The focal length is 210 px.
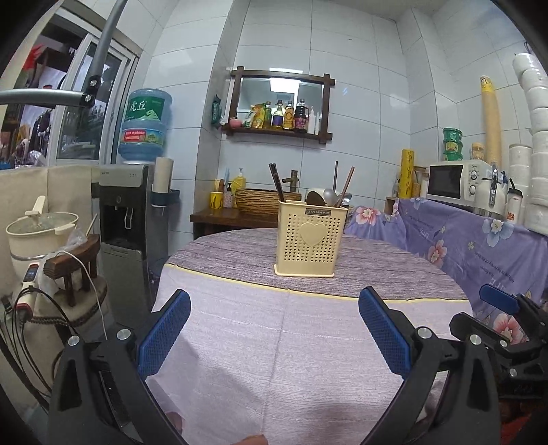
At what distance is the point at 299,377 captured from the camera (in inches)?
7.14

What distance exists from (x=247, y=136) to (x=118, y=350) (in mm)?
1525

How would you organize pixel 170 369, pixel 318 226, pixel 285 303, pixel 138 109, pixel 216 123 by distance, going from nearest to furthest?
pixel 170 369 → pixel 285 303 → pixel 318 226 → pixel 138 109 → pixel 216 123

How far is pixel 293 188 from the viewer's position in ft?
4.52

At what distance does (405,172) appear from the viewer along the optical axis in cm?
121.0

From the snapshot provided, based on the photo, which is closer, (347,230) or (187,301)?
(187,301)

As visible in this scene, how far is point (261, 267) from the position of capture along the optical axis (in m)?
0.47

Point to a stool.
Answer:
[79,254]

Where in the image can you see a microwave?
[455, 179]

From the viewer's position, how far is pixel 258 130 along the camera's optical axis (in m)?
1.30

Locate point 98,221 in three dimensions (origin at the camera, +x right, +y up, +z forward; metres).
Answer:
(-0.930, 0.042, 0.823)

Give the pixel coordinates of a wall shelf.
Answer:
(279,133)

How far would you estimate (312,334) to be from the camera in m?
0.26

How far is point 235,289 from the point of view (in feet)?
1.19

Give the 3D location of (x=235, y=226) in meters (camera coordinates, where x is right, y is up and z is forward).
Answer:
(-0.207, 0.015, 1.095)

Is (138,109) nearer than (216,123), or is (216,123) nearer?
(138,109)

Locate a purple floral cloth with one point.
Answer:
(479, 246)

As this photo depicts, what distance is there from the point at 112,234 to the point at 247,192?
0.78 m

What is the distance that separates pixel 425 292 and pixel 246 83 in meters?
1.66

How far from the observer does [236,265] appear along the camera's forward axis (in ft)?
1.54

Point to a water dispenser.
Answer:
(132, 218)

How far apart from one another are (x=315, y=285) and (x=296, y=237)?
0.10 m

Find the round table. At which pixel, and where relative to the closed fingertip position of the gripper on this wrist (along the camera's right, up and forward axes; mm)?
(240,328), offset (-46, -98, 127)
